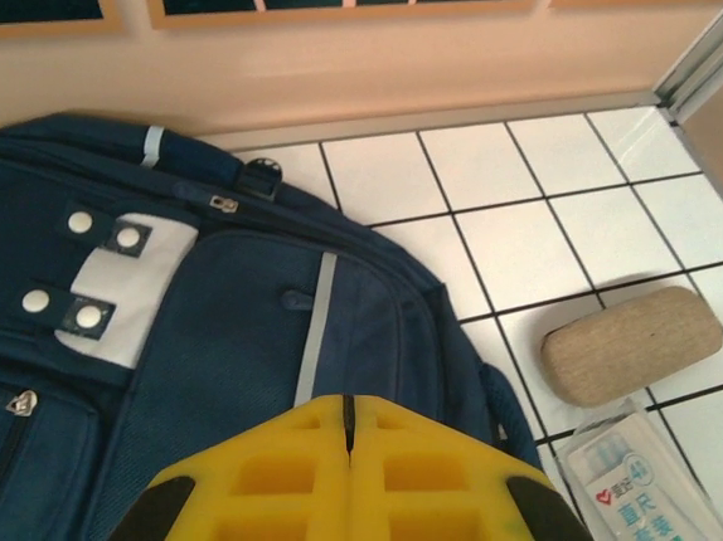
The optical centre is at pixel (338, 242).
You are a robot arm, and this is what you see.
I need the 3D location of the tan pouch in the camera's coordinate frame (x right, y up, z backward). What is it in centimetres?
(21.7, -7.8, -36.6)
